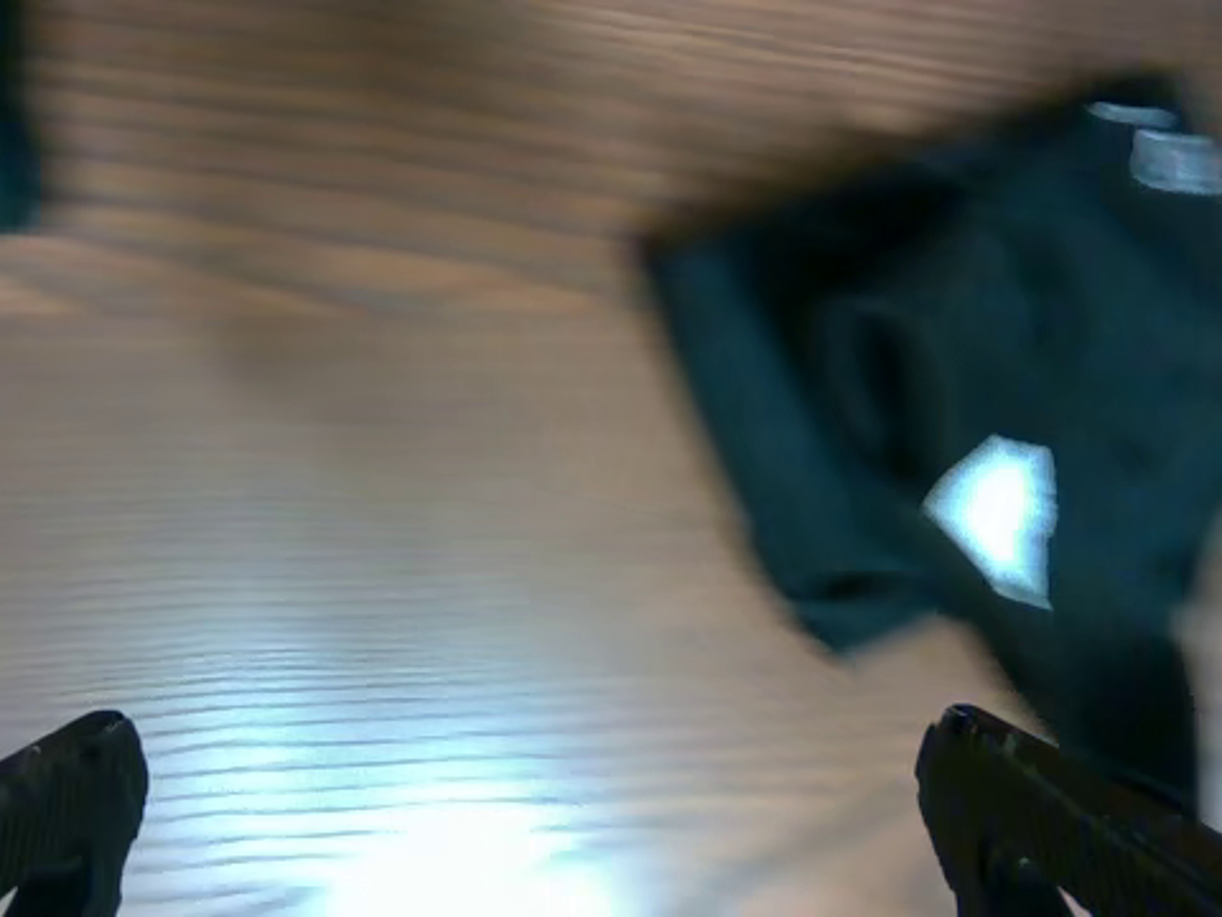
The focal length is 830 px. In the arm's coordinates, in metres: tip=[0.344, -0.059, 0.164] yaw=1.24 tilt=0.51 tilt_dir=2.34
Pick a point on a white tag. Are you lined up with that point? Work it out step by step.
White tag: pixel (991, 500)
Spot straight below the gripper: (400, 559)
Offset right in the picture ≈ 0.217 m
Offset up in the picture ≈ 0.018 m
Picture right, in the arm's axes = (cos(yaw), sin(yaw)) = (cos(1.24), sin(1.24)) = (0.325, 0.946)
Picture up, in the arm's axes = (-sin(yaw), cos(yaw)) = (-0.946, 0.325)
Move = offset right × picture right + offset up × picture up = 0.217 × (0.325, 0.946) + 0.018 × (-0.946, 0.325) = (0.053, 0.211) m
Target = tip + move = (0.344, -0.059) + (0.053, 0.211) = (0.397, 0.152) m
Distance to move = √(0.053² + 0.211²) = 0.218 m
Lined up (within 0.02 m)? 0.218 ≥ 0.02, so no
